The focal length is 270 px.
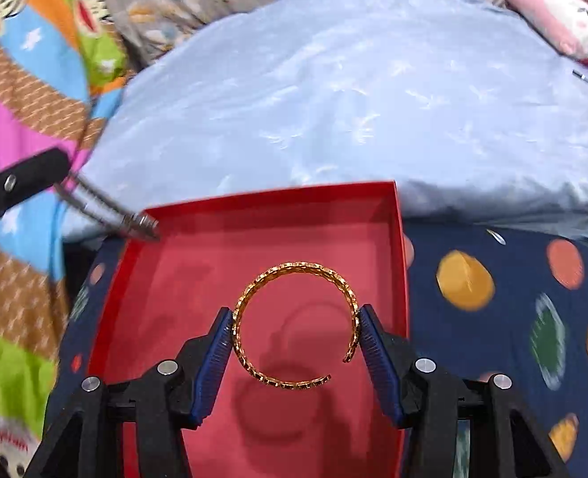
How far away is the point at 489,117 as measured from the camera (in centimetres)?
21.5

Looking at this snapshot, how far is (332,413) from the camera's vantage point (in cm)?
15.6

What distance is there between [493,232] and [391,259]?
9.8 centimetres

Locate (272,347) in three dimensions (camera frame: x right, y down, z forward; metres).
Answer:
(-0.016, 0.080, 0.193)

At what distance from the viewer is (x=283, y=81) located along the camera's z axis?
0.336m

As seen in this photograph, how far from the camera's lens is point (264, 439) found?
0.509 ft

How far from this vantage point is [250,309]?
0.706 feet

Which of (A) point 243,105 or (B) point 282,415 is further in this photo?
(A) point 243,105

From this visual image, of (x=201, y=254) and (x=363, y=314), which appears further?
(x=201, y=254)

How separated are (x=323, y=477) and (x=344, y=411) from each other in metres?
0.052

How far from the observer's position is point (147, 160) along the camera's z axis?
32.2cm

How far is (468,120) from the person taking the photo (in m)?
0.219

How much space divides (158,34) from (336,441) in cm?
116.8

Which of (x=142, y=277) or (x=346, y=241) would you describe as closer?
(x=346, y=241)

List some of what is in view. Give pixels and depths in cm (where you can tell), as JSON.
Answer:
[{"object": "planet-print cloth", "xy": [517, 302], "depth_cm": 15.5}, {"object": "open gold bangle", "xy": [295, 325]}, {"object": "bracelet", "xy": [117, 216]}, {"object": "red tray", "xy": [397, 258]}]

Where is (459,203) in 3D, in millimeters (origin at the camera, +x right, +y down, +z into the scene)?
(135, -30, 195)

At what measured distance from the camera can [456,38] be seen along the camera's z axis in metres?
0.343

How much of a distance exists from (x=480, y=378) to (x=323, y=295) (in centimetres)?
13.4
